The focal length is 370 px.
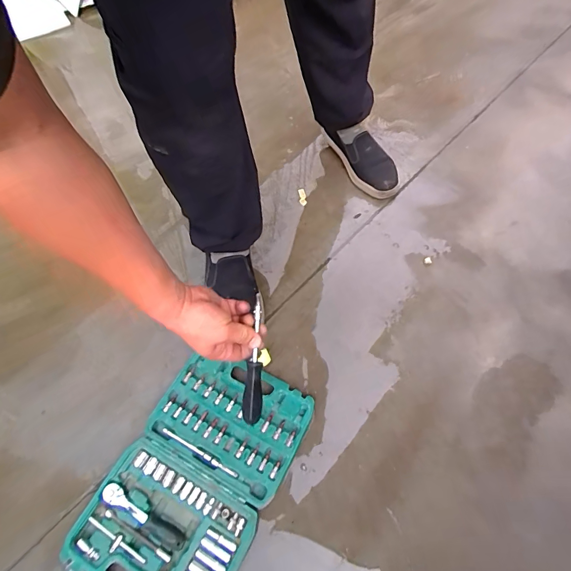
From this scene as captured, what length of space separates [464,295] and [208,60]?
67.5 centimetres

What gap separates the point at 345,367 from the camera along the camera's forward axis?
71.7 centimetres

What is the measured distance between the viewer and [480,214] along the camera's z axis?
879 millimetres

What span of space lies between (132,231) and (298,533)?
1.726 ft

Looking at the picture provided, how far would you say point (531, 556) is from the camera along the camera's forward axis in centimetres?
56.4

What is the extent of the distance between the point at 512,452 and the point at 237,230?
2.036 feet

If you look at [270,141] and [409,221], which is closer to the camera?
[409,221]

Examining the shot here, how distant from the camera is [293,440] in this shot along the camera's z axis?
650mm

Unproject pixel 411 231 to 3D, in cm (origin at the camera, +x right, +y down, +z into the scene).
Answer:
(29.8, -12.7, 87.4)

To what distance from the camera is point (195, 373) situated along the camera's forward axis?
709mm

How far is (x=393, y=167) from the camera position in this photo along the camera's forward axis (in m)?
0.928

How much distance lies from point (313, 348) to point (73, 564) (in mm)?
514

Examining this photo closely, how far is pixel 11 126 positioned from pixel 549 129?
127.2 centimetres

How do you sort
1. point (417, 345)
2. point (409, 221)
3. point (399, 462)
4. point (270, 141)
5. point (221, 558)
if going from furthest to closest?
point (270, 141), point (409, 221), point (417, 345), point (399, 462), point (221, 558)

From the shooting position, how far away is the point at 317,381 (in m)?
0.704

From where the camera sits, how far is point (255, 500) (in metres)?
0.606

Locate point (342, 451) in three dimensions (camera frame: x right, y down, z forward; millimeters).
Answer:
(101, 294, 656)

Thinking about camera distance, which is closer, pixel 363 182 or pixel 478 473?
pixel 478 473

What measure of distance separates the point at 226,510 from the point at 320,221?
24.73 inches

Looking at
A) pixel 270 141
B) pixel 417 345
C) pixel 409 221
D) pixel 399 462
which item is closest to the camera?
pixel 399 462

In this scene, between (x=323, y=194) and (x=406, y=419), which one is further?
(x=323, y=194)

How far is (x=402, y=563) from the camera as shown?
567 millimetres

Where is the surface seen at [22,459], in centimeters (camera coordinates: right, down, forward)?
(-49.3, 32.5, 69.2)
